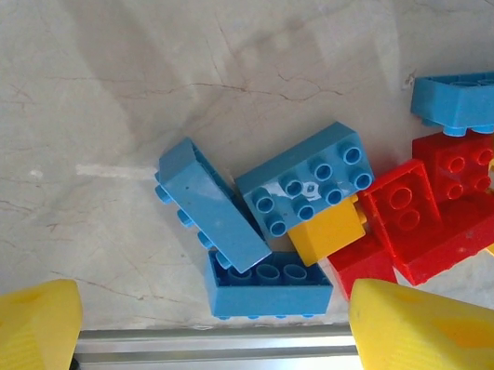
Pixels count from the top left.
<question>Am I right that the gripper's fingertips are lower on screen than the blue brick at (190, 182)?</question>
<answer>Yes.</answer>
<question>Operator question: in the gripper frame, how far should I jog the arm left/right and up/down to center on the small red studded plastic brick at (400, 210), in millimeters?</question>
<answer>100 mm right, 36 mm down.</answer>
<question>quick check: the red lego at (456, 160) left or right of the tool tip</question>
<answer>Right.</answer>
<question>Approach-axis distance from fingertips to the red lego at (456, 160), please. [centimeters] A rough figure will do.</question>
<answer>10 cm.</answer>
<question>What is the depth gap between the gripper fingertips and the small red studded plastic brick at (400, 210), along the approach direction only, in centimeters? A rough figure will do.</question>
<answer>9 cm.</answer>
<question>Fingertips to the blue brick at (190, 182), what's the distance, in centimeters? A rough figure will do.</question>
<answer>7 cm.</answer>
